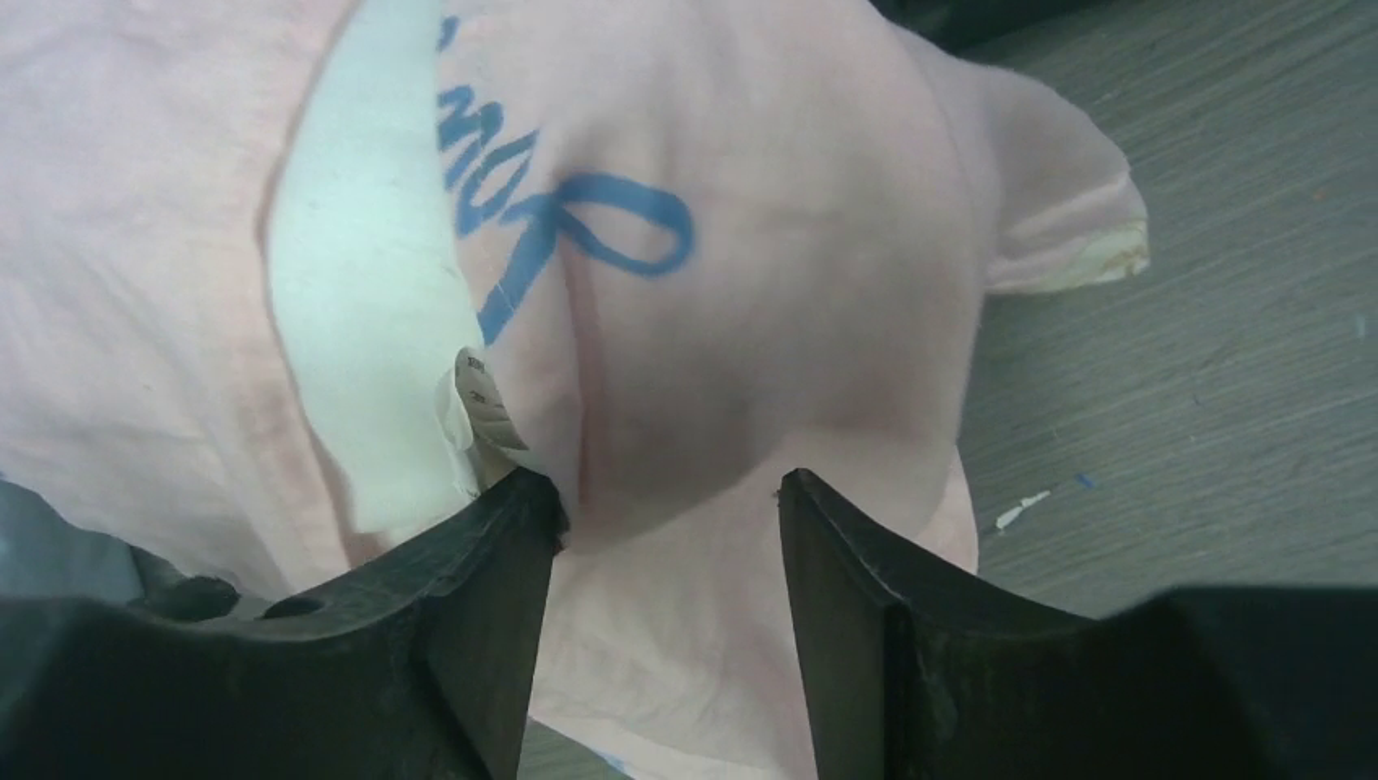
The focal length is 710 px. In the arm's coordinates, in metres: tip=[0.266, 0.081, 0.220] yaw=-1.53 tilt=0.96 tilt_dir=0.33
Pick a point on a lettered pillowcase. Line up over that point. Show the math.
Lettered pillowcase: at (732, 325)
Spot straight below the gripper: (690, 479)
Gap right in the picture ≈ 0.014 m
Gap up in the picture ≈ 0.033 m
Picture right, in the arm's axes = (cos(yaw), sin(yaw)) = (cos(-1.53), sin(-1.53)) = (0.041, -0.999)
Picture up, in the arm's axes = (-sin(yaw), cos(yaw)) = (0.999, 0.041)
Move = gap right × picture right + gap up × picture up = 0.014 × (0.041, -0.999) + 0.033 × (0.999, 0.041) = (0.034, -0.013) m
New position = tip + move = (0.266, 0.081) + (0.034, -0.013) = (0.300, 0.068) m
Length of the move = √(0.034² + (-0.013)²) = 0.036 m
Lined up already (within 0.02 m)? 0.036 ≥ 0.02, so no
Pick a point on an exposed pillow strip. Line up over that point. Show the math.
Exposed pillow strip: at (366, 293)
Spot straight below the gripper: (690, 479)
Gap right in the picture ≈ -0.042 m
Gap up in the picture ≈ 0.037 m
Picture right, in the arm's axes = (cos(yaw), sin(yaw)) = (cos(-1.53), sin(-1.53)) = (0.041, -0.999)
Picture up, in the arm's axes = (-sin(yaw), cos(yaw)) = (0.999, 0.041)
Move = gap right × picture right + gap up × picture up = -0.042 × (0.041, -0.999) + 0.037 × (0.999, 0.041) = (0.035, 0.043) m
New position = tip + move = (0.266, 0.081) + (0.035, 0.043) = (0.301, 0.124) m
Length of the move = √(0.035² + 0.043²) = 0.055 m
Lined up already (within 0.02 m)? 0.055 ≥ 0.02, so no
